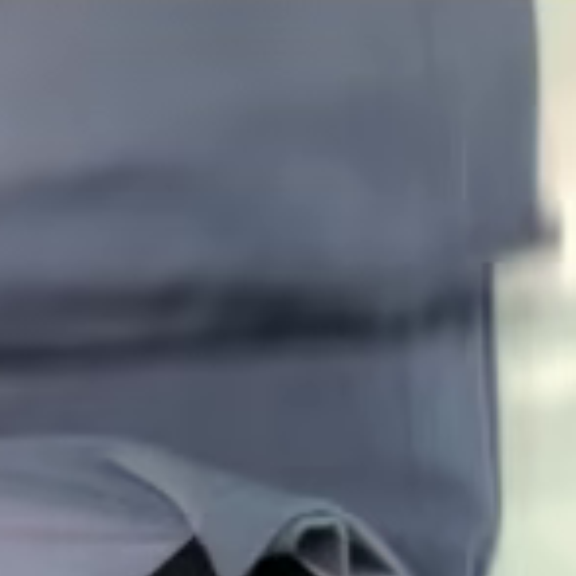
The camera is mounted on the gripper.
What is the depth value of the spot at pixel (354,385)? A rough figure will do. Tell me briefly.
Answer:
The spot at pixel (354,385) sits about 25 cm away.
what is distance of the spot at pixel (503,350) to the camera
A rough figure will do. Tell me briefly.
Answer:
Somewhere near 23 cm.
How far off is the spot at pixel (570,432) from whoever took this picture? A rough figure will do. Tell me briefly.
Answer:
Depth: 22 cm.
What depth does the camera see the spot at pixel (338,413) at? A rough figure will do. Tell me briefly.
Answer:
26 cm or so.
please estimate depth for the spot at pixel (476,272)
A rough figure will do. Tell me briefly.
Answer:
Its depth is about 23 cm.
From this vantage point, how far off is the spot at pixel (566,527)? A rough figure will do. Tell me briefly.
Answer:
The camera is 23 cm from the spot at pixel (566,527).
